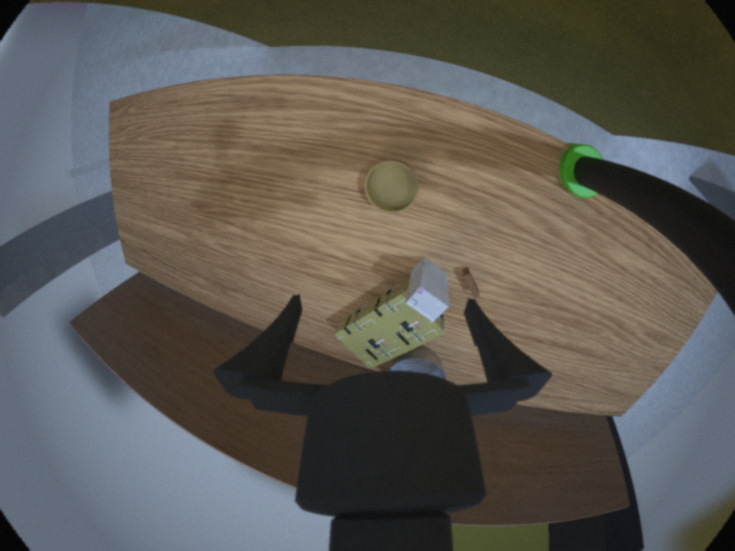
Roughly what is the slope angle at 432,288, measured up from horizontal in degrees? 89
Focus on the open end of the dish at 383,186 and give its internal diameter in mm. 78
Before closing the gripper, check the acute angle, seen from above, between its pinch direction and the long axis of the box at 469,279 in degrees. 56
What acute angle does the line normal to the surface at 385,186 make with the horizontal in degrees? 90
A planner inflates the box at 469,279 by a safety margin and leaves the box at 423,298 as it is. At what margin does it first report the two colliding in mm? 29
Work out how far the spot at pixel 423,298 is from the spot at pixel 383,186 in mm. 193
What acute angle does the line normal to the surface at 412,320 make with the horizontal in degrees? 90
